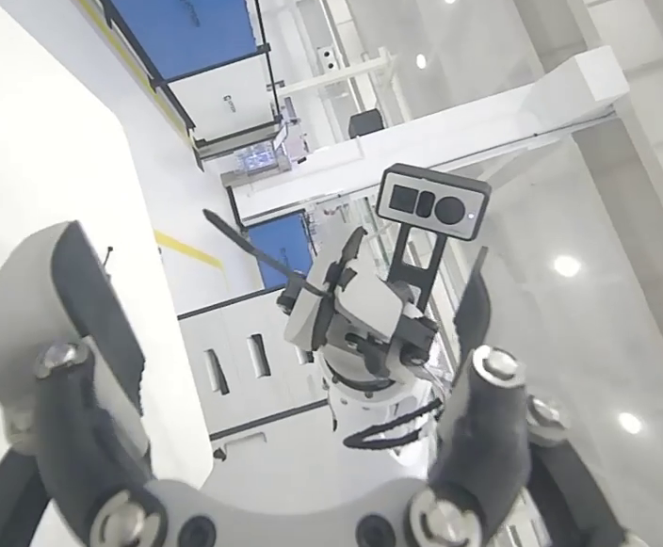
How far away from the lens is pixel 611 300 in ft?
12.006

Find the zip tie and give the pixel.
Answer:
(249,249)

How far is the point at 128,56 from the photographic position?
2.634m

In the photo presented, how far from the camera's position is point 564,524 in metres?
0.081

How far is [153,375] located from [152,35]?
2840mm

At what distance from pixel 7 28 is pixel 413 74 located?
16.933 feet

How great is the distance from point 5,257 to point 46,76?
268 mm

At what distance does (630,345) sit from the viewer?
11.900 feet

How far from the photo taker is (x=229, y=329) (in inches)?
46.90

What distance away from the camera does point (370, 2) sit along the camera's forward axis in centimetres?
490.3

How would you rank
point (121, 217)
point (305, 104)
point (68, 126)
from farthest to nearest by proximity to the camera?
point (305, 104)
point (121, 217)
point (68, 126)

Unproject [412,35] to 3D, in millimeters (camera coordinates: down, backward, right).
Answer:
(-2736, -4796, 934)

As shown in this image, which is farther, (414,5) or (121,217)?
(414,5)

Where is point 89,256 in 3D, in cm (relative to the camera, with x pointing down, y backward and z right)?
(-0.4, -9.9, -6.0)

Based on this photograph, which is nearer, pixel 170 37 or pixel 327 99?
pixel 170 37

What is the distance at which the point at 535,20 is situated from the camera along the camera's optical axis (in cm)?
347.3

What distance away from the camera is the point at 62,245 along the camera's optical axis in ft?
0.292

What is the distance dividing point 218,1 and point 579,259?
3466 mm
